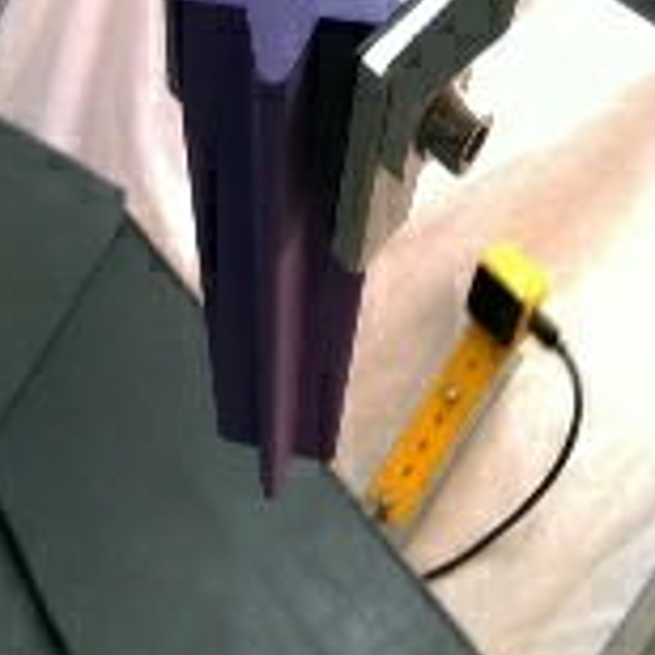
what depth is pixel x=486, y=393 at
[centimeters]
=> 52.4 centimeters
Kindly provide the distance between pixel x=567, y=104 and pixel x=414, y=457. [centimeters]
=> 24.7 centimeters
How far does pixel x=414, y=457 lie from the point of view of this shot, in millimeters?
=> 537 millimeters
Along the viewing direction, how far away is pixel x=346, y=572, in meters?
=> 0.462 meters
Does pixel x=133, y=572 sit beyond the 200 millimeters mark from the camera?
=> Yes
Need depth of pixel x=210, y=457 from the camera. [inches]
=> 19.4 inches
